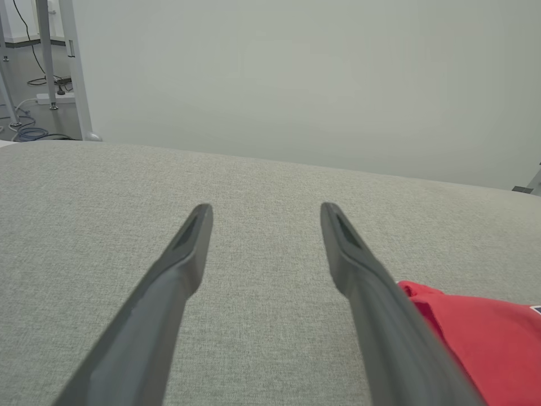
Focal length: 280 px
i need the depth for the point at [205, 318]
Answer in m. 0.212 m
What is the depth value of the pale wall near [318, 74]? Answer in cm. 59.8 cm
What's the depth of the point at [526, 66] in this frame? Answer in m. 0.590 m
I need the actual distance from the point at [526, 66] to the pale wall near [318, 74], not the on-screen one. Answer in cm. 45.5 cm
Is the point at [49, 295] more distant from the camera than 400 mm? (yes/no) no
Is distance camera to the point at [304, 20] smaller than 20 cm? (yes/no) no
